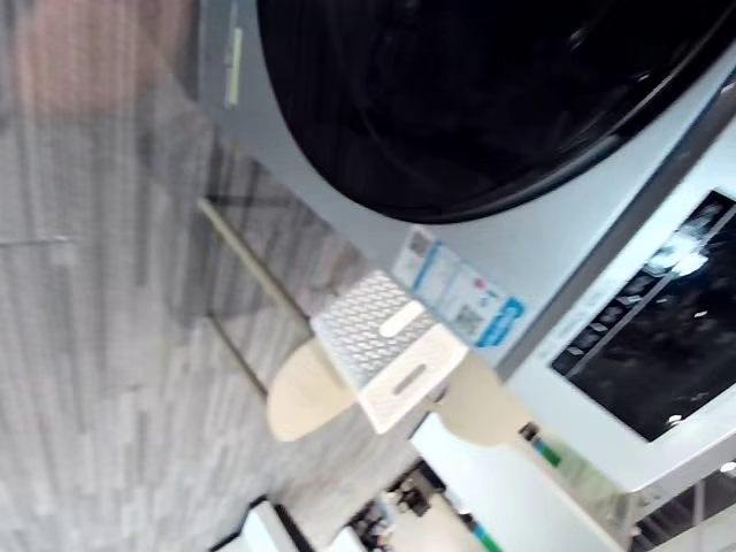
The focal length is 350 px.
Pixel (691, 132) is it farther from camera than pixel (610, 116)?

no

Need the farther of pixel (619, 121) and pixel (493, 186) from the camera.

pixel (493, 186)

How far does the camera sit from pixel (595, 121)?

0.254 metres

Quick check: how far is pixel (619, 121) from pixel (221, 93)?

0.628 metres

